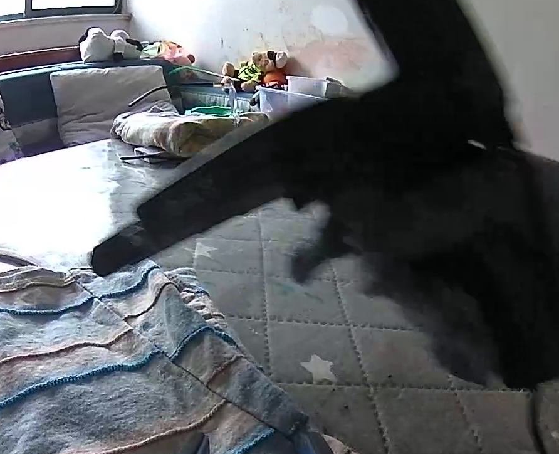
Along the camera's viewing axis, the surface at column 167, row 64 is 2.41 m out.
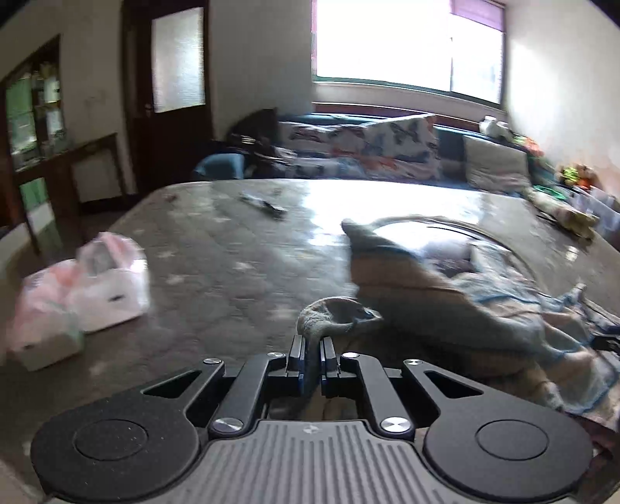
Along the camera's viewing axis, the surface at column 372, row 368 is 0.09 m out.
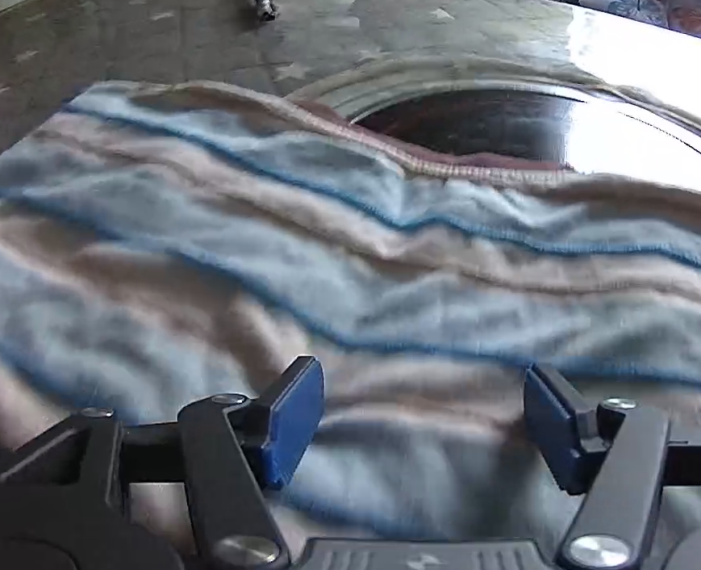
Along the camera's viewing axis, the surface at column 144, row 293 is 0.19 m out.
